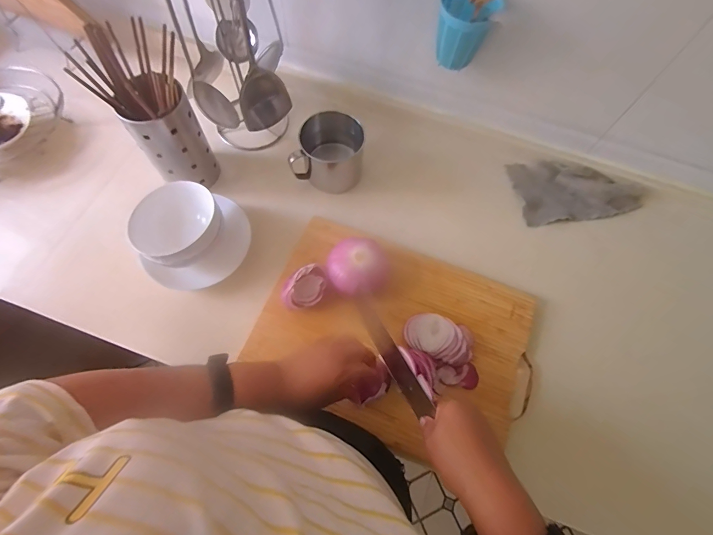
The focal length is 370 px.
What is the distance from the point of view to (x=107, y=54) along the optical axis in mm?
490

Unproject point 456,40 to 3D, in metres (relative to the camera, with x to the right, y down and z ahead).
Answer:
(0.142, -0.322, 0.519)

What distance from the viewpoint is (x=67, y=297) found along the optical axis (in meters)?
0.583

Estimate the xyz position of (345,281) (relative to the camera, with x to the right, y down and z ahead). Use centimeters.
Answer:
(-1.7, 2.1, 54.0)

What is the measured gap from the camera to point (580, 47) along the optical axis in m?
0.545

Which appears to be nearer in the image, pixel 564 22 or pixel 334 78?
pixel 564 22

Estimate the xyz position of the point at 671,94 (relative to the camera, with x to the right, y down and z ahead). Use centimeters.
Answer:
(47.2, -25.9, 54.7)

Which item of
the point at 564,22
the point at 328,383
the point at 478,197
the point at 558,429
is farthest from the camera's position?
the point at 478,197

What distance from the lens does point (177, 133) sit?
1.786 feet

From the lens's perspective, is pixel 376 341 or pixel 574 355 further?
pixel 574 355

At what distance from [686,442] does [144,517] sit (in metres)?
0.712

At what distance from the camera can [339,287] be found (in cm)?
54.3

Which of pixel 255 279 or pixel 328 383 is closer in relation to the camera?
pixel 328 383

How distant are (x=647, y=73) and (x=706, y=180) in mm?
274

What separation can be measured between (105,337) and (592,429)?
2.562ft

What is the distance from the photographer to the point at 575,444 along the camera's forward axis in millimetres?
581

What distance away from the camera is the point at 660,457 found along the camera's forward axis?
0.550 metres

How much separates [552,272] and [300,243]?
0.429m

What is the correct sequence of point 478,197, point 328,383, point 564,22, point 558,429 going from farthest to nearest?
point 478,197, point 558,429, point 564,22, point 328,383

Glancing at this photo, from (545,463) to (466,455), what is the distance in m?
0.339

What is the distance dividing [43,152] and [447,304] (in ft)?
2.499

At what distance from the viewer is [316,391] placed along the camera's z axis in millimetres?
422

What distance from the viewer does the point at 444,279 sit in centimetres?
60.6
